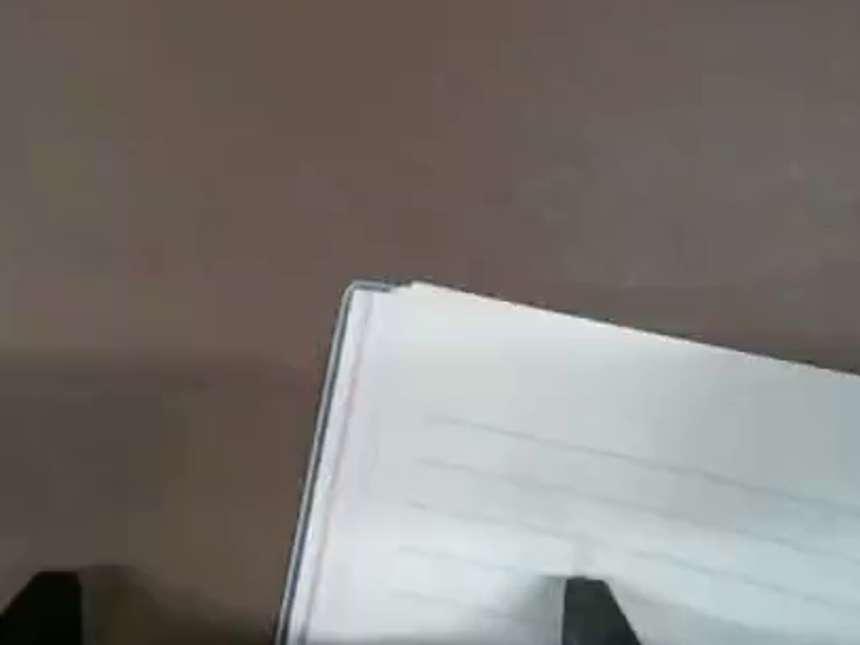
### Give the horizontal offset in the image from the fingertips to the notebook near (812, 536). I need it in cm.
8.5 cm right to line up with the notebook near (812, 536).

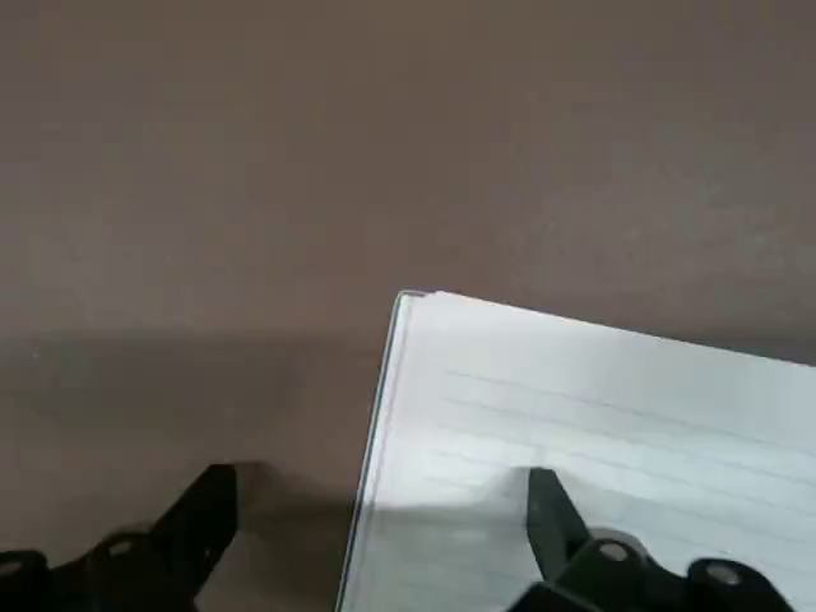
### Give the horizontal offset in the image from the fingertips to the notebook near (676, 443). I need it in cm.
8.5 cm right to line up with the notebook near (676, 443).

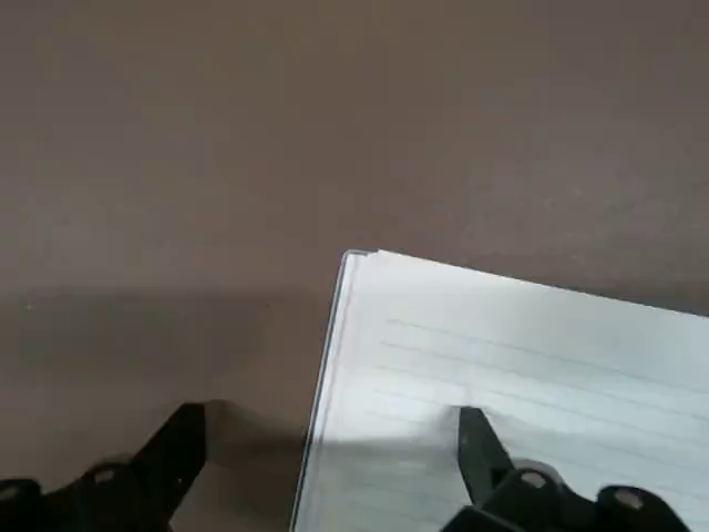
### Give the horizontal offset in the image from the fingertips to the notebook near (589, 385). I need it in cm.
8.5 cm right to line up with the notebook near (589, 385).

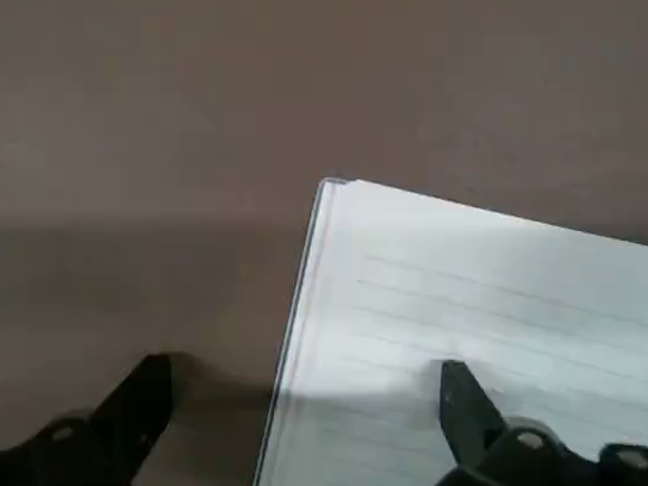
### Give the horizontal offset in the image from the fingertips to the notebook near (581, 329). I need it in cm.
8.4 cm right to line up with the notebook near (581, 329).

